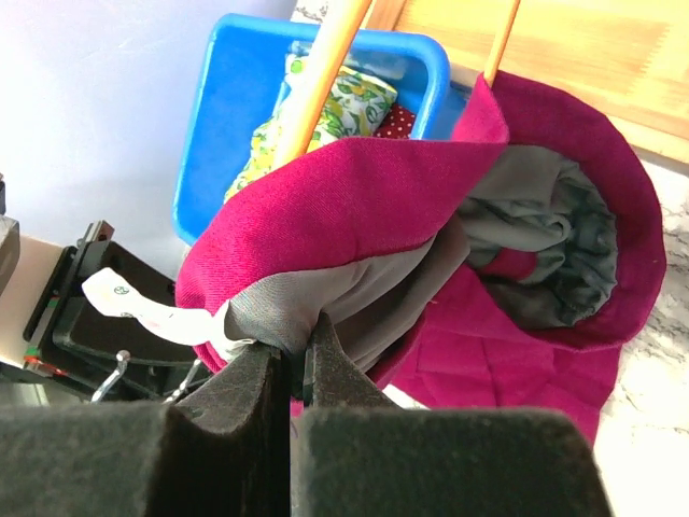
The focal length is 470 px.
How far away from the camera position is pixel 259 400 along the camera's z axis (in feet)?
0.254

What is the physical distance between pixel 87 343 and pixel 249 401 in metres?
0.154

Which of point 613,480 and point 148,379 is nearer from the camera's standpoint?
point 148,379

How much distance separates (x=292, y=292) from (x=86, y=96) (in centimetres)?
65.3

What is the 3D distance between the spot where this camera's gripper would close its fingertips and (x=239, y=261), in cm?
3.7

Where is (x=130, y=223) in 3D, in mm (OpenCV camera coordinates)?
(-370, -61, 787)

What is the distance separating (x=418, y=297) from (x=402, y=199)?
4.0cm

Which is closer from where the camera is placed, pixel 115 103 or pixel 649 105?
pixel 649 105

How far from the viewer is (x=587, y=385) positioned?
0.400 m

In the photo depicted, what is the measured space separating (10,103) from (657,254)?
70.4 centimetres

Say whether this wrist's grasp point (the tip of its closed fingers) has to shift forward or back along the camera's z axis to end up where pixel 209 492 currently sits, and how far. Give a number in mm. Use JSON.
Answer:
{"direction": "back", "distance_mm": 102}

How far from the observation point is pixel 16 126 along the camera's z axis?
591 millimetres

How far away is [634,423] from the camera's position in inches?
15.80

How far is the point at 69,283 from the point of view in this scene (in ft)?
0.680

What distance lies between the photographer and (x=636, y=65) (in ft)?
1.310

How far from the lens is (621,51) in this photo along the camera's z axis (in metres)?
0.406

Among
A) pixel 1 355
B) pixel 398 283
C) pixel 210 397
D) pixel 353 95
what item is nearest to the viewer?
pixel 210 397

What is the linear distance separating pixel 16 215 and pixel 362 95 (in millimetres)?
538

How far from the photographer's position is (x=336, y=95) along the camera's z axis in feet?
1.591

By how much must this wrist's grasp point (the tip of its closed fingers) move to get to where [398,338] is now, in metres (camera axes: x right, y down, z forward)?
(0.034, 0.011, 0.029)

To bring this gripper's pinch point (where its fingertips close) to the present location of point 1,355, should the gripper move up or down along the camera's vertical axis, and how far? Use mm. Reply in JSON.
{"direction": "down", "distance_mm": 22}

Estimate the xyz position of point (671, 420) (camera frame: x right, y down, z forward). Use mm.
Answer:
(262, 130, 384)

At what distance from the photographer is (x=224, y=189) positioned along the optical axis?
0.713m

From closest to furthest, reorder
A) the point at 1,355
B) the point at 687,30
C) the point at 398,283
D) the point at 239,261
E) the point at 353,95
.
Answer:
the point at 239,261 → the point at 398,283 → the point at 1,355 → the point at 687,30 → the point at 353,95

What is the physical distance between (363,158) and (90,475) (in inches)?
4.56

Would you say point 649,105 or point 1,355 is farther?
point 649,105

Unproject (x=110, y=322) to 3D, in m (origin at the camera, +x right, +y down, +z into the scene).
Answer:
(-0.107, 0.029, 0.207)
